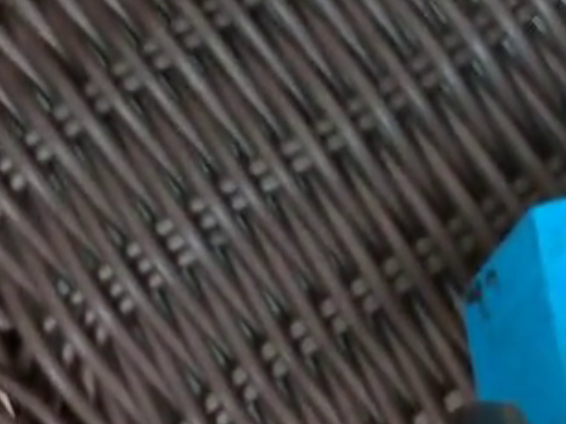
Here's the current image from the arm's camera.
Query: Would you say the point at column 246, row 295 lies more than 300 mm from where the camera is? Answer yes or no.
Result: no
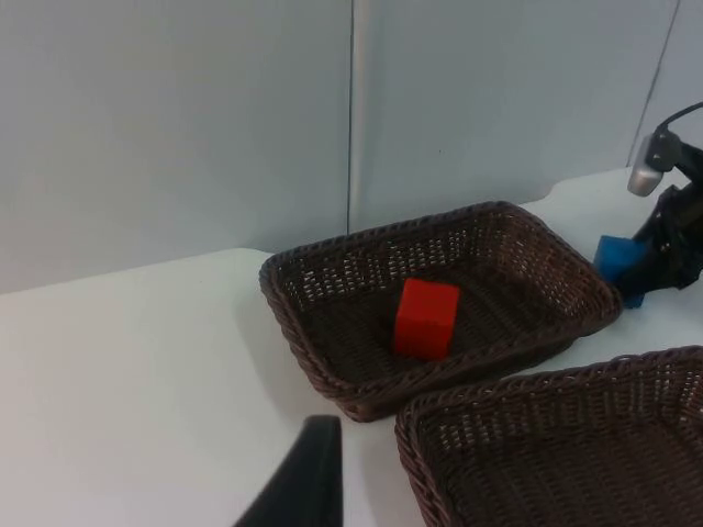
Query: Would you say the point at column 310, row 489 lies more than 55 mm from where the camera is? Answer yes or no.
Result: yes
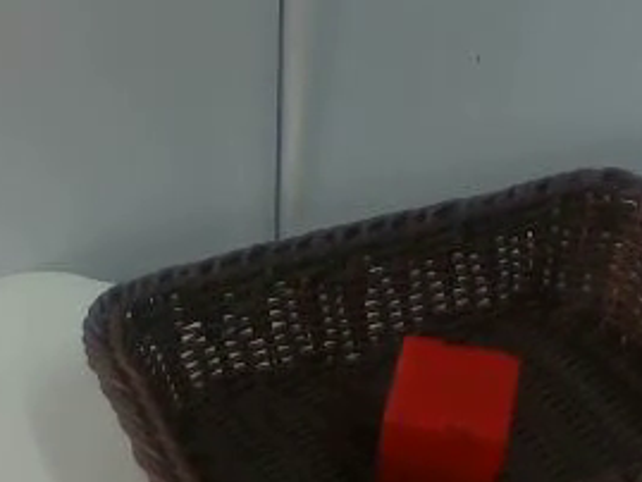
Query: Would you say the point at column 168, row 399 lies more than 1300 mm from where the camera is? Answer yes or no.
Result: no
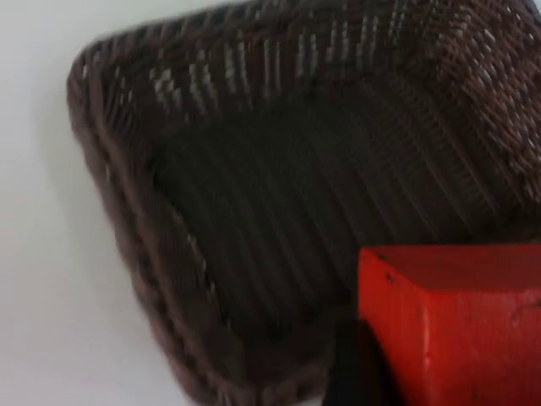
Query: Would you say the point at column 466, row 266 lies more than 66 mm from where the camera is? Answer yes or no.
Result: yes
